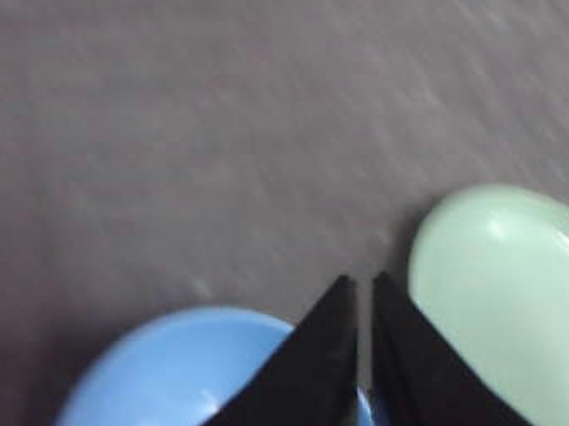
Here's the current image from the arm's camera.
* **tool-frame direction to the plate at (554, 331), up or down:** down
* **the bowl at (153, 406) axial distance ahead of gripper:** 17 cm
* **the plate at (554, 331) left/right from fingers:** right by 12 cm
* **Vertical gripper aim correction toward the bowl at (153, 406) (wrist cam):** down
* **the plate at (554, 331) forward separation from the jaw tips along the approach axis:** 30 cm
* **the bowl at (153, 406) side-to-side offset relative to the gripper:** left by 10 cm
